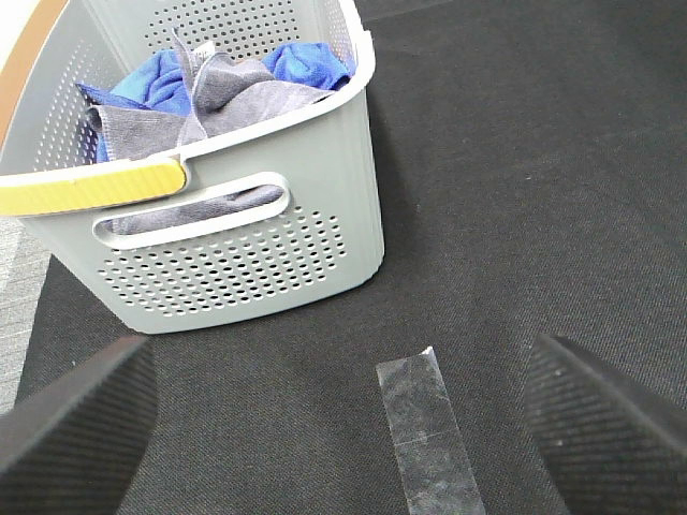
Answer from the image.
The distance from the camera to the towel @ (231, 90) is 18 inches.
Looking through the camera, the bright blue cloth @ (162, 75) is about 22 inches away.
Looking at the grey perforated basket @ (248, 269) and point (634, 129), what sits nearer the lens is the grey perforated basket @ (248, 269).
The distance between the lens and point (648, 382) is 14 inches.
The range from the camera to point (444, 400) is 14 inches.
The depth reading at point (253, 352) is 16 inches.
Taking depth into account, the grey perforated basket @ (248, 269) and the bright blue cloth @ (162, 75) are 11 inches apart.
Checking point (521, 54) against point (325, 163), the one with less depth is point (325, 163).
